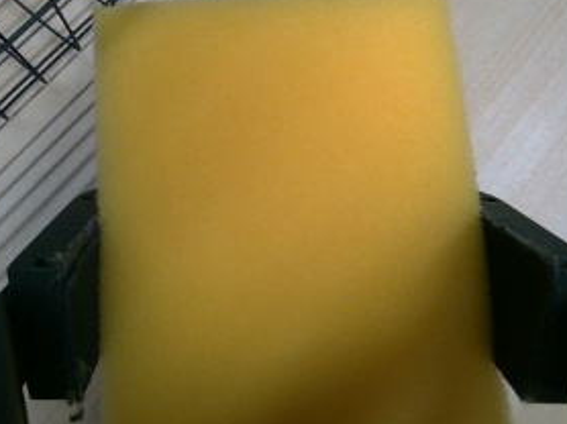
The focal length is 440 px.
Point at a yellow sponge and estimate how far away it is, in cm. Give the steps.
Pixel: (294, 312)
Edges: (100, 211), (475, 206)
Size in the image = sqrt((475 - 100)^2 + (211 - 206)^2) = 375 px
Physical size ≈ 6.3 cm
Depth = focal length * physical size / size in the image = 440 * 6.3 / 375 = 7.4 cm
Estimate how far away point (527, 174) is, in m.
0.119
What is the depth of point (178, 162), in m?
0.071
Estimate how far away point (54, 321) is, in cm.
6.2
